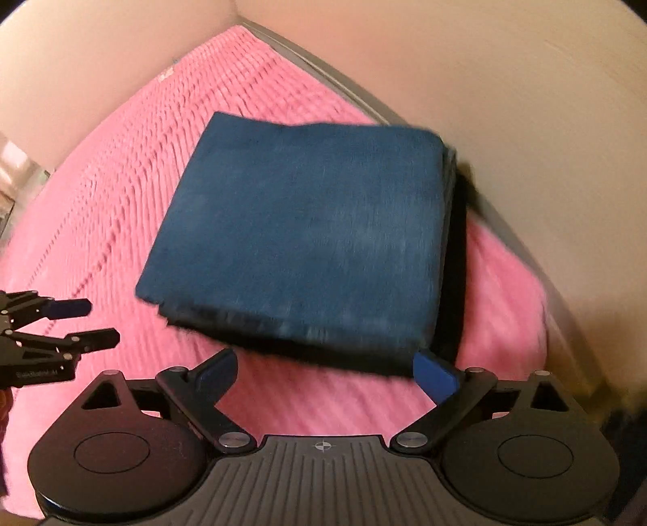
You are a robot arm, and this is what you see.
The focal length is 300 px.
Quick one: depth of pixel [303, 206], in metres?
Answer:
Approx. 0.267 m.
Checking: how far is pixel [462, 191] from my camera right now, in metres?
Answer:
Approx. 0.310 m.
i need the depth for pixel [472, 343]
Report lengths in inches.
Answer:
Approx. 10.4 in.
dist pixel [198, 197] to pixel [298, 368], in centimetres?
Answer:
Approx. 21.7 cm.
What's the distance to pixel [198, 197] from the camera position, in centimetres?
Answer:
Approx. 31.2 cm.
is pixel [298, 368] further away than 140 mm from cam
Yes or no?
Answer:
Yes.
